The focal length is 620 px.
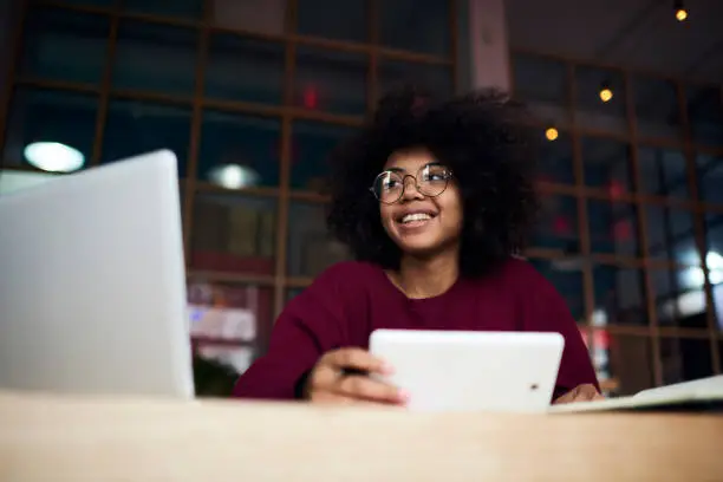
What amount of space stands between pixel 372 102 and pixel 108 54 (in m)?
1.12

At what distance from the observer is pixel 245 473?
309mm

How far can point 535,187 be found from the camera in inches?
64.9

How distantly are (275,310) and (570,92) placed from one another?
6.11 ft

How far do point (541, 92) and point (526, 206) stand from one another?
1866mm

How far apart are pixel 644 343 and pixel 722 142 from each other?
125 cm

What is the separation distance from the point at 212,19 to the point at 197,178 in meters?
0.71

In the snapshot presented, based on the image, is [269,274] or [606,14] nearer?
[269,274]

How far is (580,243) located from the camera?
298cm

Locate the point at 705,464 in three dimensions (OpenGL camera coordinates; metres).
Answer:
(0.20, -0.13, -0.36)

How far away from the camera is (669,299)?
3.09m

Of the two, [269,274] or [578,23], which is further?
[578,23]

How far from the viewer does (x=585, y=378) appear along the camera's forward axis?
3.89 ft

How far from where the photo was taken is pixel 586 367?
1.20 meters

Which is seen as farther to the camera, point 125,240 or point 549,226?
point 549,226

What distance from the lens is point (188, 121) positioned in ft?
8.48

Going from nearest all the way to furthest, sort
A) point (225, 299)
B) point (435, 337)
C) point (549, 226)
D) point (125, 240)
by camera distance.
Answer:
point (125, 240)
point (435, 337)
point (225, 299)
point (549, 226)

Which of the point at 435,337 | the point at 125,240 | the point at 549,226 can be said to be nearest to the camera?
the point at 125,240

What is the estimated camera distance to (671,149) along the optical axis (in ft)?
10.9

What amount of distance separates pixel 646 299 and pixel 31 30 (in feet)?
9.85

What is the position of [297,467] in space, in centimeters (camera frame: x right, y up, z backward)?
(-3, -12, -32)

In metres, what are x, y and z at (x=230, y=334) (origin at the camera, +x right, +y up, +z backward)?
(-0.52, -0.37, -2.44)

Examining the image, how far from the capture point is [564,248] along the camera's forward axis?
2977 millimetres
